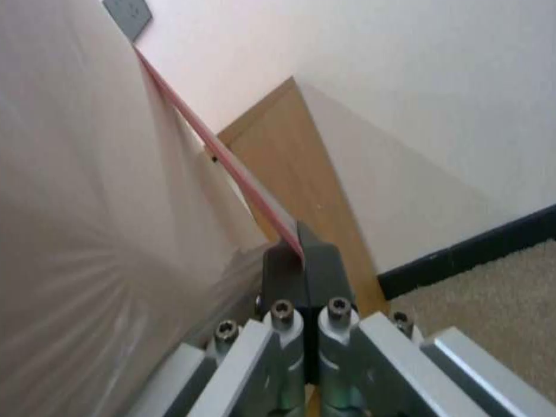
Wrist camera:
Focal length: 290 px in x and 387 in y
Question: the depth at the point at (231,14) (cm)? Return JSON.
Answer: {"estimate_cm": 59.4}

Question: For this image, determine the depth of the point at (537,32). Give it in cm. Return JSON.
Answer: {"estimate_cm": 47.7}

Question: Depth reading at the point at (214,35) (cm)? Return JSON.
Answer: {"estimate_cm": 61.2}

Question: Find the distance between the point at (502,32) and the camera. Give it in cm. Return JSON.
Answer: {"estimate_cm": 48.6}

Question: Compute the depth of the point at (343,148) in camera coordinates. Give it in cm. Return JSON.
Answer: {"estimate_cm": 61.9}

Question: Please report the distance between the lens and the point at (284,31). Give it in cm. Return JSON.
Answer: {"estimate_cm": 57.7}

